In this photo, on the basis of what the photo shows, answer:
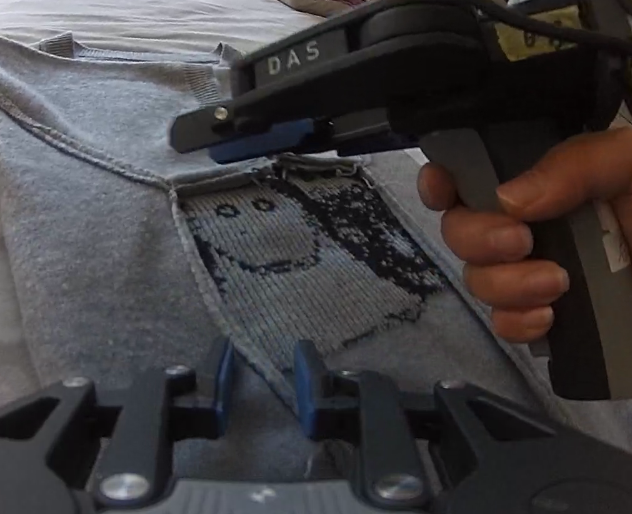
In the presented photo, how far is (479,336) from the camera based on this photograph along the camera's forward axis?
0.234 metres

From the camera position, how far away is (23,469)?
55mm

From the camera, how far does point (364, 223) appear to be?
0.904ft

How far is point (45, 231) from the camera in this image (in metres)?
0.177

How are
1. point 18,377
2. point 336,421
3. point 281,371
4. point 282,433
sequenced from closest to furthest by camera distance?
point 336,421, point 18,377, point 282,433, point 281,371

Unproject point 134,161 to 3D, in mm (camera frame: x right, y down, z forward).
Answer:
(-98, -52, 238)

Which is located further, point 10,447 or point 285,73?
point 285,73

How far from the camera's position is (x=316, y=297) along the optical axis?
211 mm

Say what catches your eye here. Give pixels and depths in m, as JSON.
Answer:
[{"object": "sweater", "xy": [92, 200], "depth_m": 0.203}]

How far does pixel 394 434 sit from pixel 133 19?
527 millimetres

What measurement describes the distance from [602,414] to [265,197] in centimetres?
23.3

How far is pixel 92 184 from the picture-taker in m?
0.212

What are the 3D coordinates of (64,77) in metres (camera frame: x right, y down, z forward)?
(-0.179, -0.130, 0.285)

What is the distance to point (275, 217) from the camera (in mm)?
243

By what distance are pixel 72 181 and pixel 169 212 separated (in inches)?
2.10

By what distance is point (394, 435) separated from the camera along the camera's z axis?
0.254 ft

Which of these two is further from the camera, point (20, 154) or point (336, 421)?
point (20, 154)

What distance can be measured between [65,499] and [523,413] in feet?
0.265
